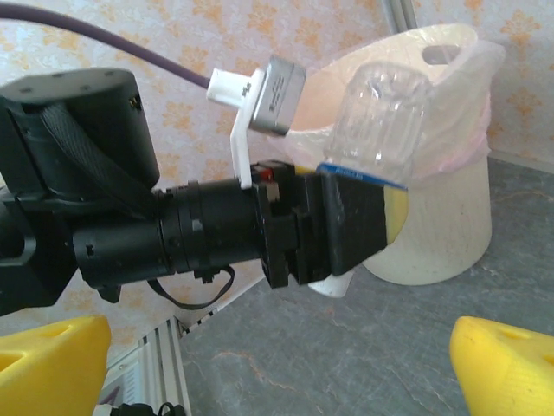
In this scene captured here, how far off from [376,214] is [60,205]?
0.562 feet

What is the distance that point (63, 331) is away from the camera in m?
0.08

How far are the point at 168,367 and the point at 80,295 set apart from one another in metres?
0.21

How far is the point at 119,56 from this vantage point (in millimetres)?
524

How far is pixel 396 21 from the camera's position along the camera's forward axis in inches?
26.10

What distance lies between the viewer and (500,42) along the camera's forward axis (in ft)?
1.80

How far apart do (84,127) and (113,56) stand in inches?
17.68

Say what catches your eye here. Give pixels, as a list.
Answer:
- clear bottle (381,113)

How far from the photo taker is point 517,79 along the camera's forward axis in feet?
1.83

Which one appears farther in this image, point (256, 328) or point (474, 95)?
point (256, 328)

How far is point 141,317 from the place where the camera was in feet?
2.31

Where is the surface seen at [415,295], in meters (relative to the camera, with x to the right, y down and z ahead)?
(0.202, 0.135, 0.502)

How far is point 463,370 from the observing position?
0.09 m

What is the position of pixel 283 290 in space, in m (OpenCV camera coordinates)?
(0.006, 0.161, 0.638)

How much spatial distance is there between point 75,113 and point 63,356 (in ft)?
0.38

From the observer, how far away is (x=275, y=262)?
0.19 meters

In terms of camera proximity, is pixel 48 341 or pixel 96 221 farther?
pixel 96 221

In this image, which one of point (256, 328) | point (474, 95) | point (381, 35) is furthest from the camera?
point (381, 35)
